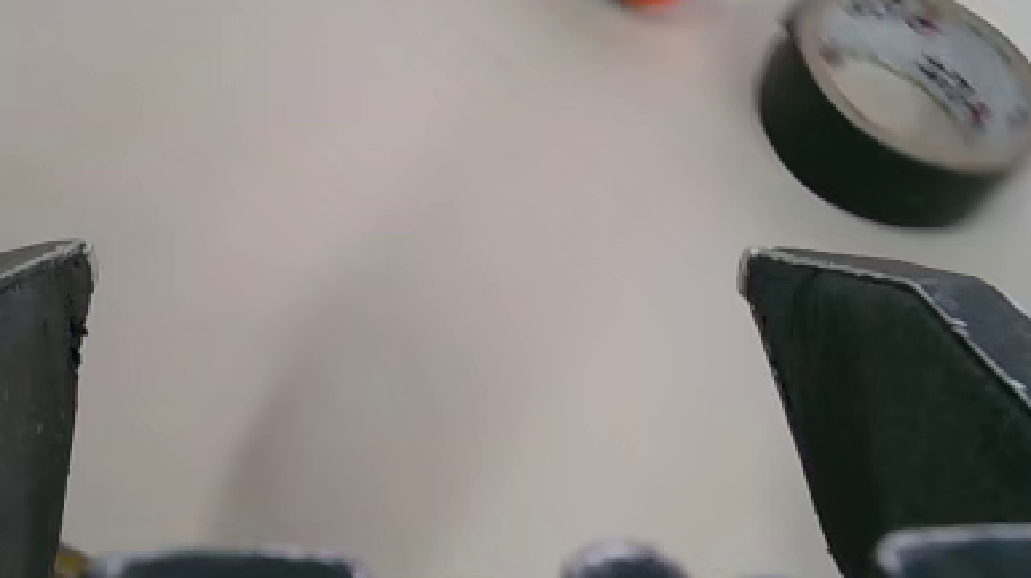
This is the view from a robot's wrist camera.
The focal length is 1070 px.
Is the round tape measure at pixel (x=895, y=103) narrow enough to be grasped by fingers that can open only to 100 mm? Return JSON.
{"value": true}
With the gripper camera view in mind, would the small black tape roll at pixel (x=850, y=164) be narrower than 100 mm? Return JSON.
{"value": true}
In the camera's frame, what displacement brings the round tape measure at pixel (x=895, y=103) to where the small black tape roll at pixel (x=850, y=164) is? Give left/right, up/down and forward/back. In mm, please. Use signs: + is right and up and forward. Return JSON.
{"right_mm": -15, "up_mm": -13, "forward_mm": -13}
